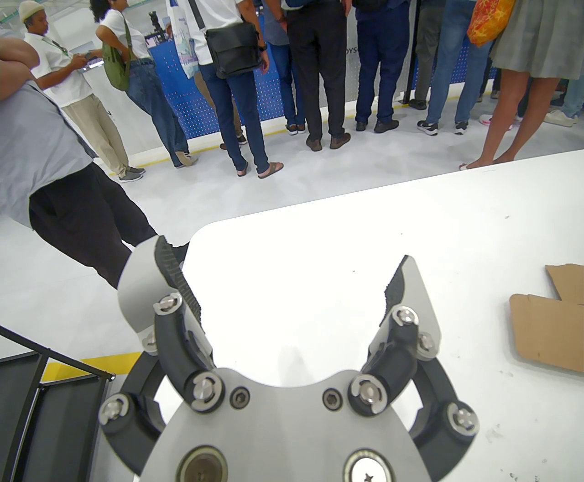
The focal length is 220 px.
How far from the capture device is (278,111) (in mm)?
2585

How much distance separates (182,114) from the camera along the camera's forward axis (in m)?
2.483

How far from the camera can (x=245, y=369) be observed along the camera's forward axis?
264mm

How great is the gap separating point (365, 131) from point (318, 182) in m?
0.967

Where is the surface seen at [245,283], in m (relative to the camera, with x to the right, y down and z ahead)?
(-0.061, 0.059, 0.350)

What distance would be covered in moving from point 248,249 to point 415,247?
277 millimetres

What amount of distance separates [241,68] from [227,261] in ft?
4.755

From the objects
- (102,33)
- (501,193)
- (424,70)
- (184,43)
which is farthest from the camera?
(424,70)

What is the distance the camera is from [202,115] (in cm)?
250.5

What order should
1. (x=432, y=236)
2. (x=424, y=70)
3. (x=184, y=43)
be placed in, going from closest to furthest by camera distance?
(x=432, y=236) < (x=184, y=43) < (x=424, y=70)

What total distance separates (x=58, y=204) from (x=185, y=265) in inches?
19.06

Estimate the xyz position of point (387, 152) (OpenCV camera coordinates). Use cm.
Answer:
(88.8, -81.0, 184.3)

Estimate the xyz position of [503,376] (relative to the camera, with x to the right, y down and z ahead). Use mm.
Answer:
(228, 136, 206)

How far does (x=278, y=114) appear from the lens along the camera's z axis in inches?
102.49

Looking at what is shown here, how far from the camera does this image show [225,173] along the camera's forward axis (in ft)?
6.907

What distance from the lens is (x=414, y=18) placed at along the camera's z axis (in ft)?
6.238

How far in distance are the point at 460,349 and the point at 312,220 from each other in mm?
286

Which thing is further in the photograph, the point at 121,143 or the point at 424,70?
the point at 121,143

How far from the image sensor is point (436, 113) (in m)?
1.784

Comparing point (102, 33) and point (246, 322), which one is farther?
point (102, 33)

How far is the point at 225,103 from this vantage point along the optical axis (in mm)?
1580

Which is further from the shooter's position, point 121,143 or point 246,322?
point 121,143

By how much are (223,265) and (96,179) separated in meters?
0.659
